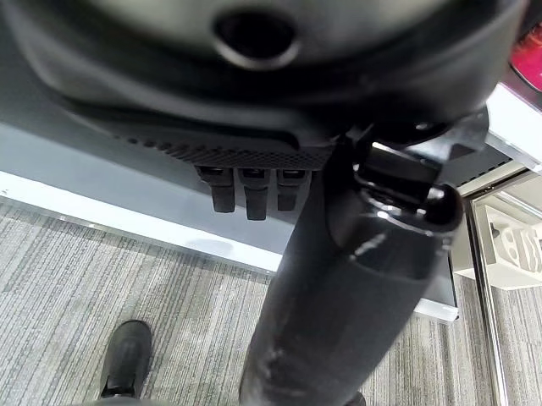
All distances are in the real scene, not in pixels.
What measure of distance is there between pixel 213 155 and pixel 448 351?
3.120 ft

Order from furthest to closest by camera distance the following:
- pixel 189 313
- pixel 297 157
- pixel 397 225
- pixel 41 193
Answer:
1. pixel 189 313
2. pixel 41 193
3. pixel 297 157
4. pixel 397 225

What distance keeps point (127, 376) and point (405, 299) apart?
524 mm

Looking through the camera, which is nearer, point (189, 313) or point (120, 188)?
point (120, 188)

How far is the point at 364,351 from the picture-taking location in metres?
0.072

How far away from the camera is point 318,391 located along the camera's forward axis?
0.277 ft

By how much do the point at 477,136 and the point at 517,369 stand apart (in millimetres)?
1123

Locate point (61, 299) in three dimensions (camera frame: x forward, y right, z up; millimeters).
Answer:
(459, -396, -154)

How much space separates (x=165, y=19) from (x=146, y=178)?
1.437 ft

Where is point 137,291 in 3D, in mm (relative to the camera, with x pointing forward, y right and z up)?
(505, -285, -154)

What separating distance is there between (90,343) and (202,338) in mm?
192

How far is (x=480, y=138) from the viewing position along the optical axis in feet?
0.260

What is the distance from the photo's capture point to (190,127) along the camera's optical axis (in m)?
0.058

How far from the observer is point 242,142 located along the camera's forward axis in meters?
0.064

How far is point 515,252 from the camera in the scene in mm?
798

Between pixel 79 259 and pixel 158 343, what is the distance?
0.220m

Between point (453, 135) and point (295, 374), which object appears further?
point (295, 374)

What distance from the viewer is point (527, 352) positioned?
2.761 feet

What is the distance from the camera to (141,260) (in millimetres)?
523

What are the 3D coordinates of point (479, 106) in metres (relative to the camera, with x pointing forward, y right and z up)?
(0.062, 0.048, 0.026)

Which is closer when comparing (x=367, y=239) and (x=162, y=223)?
(x=367, y=239)

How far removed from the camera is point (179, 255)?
55.3 centimetres

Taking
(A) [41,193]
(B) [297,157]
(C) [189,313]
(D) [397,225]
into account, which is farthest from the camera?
(C) [189,313]
